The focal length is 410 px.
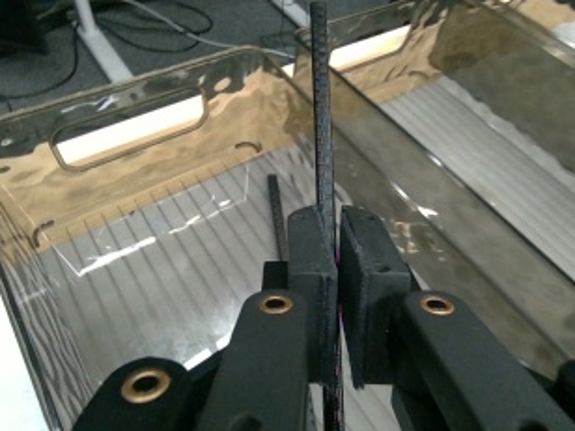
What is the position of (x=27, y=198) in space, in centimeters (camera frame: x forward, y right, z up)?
(21.7, -13.9, 0.9)

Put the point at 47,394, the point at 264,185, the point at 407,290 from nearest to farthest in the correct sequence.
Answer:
the point at 407,290, the point at 47,394, the point at 264,185

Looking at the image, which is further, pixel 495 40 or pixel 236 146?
pixel 495 40

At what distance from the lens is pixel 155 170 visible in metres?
0.251

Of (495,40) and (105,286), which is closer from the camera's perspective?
(105,286)

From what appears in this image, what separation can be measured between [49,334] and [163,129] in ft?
0.413

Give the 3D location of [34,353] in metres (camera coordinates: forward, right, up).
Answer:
(0.127, -0.079, -0.043)

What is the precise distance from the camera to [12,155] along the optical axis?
0.645 feet

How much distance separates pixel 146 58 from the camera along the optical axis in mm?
1399

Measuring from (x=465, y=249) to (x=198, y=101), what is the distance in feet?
0.547

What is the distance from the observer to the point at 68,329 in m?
0.206

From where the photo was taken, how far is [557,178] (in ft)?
0.985

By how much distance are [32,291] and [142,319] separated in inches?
2.27

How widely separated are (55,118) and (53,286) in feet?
0.292

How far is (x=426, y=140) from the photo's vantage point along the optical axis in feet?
1.033

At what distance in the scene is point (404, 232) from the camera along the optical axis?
0.191 m

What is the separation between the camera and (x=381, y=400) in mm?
200

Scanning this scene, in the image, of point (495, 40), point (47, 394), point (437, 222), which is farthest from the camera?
point (495, 40)

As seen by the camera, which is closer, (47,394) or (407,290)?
(407,290)

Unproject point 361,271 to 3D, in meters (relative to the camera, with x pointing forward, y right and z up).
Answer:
(0.080, 0.015, -0.011)

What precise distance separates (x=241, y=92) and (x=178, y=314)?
0.441 feet

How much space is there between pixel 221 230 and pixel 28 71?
1444mm

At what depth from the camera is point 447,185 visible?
194mm
